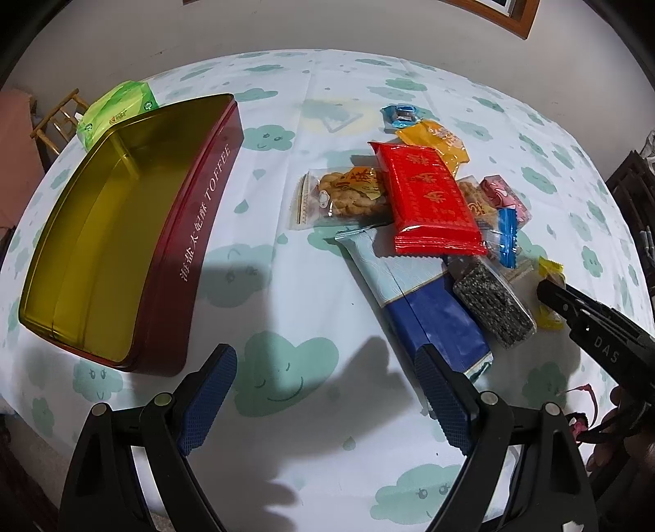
[request] I want to know how far the blue pack near (434, 319) is from the camera. Answer in mm.
[reply] Approx. 135 millimeters
[request] Of the black sesame bar near (493, 307) and the red pack near (430, 197), is the latter farther from the camera? Write 1 for yes and 0 for no.
[reply] 1
[request] Distance of the orange pack near (434, 143) from the lens? Answer in mm.
[reply] Approx. 189 millimeters
